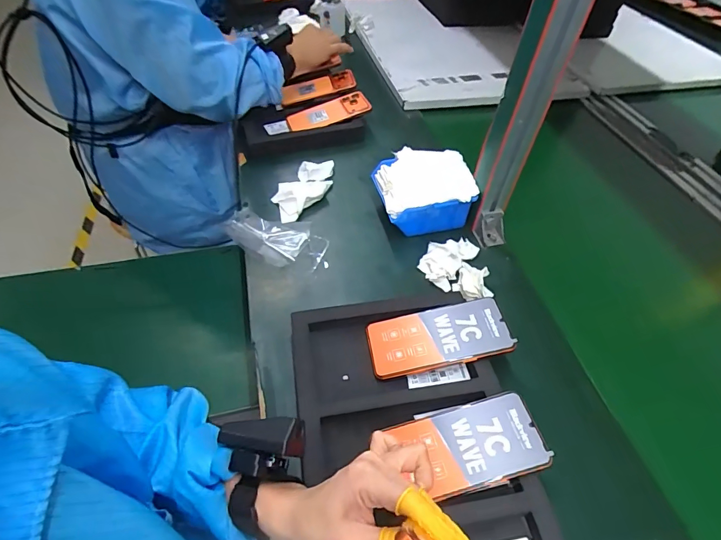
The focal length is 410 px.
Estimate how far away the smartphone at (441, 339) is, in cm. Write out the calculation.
Edge pixels: (369, 353), (505, 323)
Actual span across the view ≈ 16.7 cm
Apparent span = √((505 - 369)² + (353 - 323)²) = 139 px
Depth = focal length × actual span / apparent span = 410 × 16.7 / 139 = 49.3 cm
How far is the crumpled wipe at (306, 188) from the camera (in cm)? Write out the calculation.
Edge pixels: (279, 211), (333, 161)
Actual span across the view ≈ 12.8 cm
Apparent span = √((333 - 279)² + (211 - 161)²) = 74 px
Depth = focal length × actual span / apparent span = 410 × 12.8 / 74 = 70.9 cm
